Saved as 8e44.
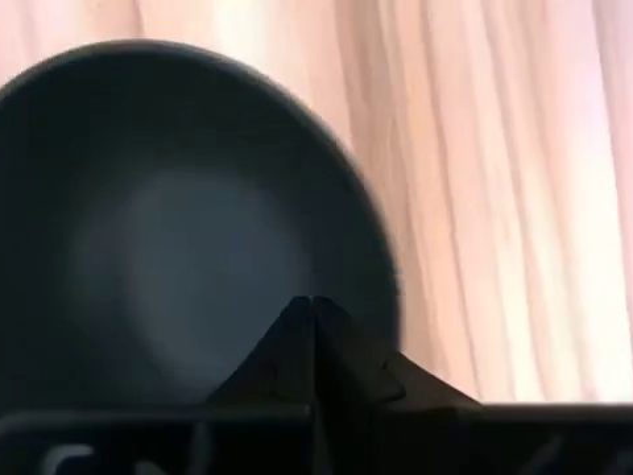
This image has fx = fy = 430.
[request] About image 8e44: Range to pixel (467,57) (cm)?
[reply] The camera is 27.2 cm from pixel (467,57).
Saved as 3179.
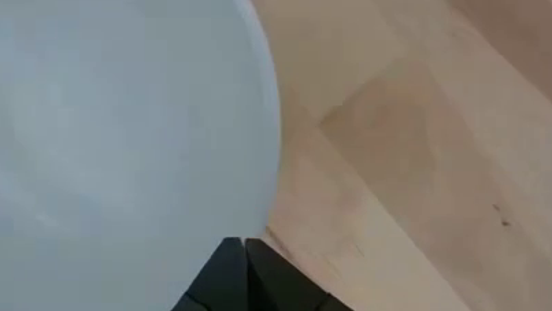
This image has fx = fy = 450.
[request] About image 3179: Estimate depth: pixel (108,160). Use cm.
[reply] Its depth is about 19.6 cm.
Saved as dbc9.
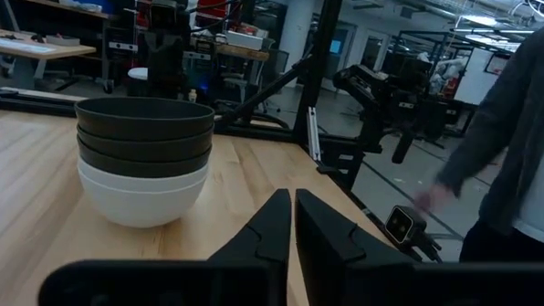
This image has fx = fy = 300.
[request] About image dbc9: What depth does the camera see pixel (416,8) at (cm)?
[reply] It's 491.0 cm away.
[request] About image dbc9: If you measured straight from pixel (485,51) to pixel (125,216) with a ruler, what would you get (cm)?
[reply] Close to 596.7 cm.
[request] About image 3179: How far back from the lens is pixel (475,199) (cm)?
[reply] Approximately 20.1 cm.
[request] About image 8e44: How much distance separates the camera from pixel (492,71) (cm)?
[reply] It's 27.4 cm away.
